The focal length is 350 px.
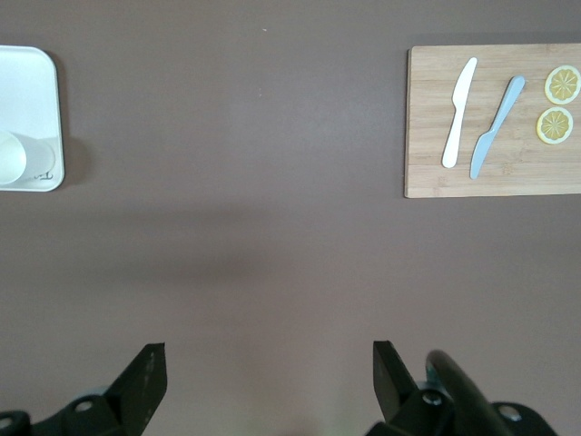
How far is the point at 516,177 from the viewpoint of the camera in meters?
0.591

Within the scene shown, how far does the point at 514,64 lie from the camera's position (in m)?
0.562

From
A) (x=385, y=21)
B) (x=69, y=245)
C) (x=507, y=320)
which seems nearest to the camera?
(x=385, y=21)

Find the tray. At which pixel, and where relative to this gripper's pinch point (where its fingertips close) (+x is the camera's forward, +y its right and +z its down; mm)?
(32, 100), offset (381, -397, -246)

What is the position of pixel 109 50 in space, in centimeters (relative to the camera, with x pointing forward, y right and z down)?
(54.4, -28.6, -26.4)

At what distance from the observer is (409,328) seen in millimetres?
640

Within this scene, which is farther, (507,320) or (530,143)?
(507,320)

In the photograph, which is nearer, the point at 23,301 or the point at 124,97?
the point at 124,97

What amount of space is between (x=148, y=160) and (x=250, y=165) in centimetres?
16.7

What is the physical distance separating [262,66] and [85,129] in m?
0.303

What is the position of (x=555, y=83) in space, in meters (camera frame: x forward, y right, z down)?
(0.569, 0.429, -0.223)

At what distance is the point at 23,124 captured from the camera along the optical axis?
21.74 inches

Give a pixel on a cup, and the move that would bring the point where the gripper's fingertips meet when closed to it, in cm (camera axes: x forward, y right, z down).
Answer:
(12,159), offset (34.8, -40.2, -14.8)

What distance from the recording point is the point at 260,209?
0.594 metres

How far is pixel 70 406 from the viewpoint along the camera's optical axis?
0.336ft

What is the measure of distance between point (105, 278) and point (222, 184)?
0.264 meters

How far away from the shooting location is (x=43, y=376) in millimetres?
633

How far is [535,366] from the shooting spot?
66.1 centimetres

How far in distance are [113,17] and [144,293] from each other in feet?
1.470
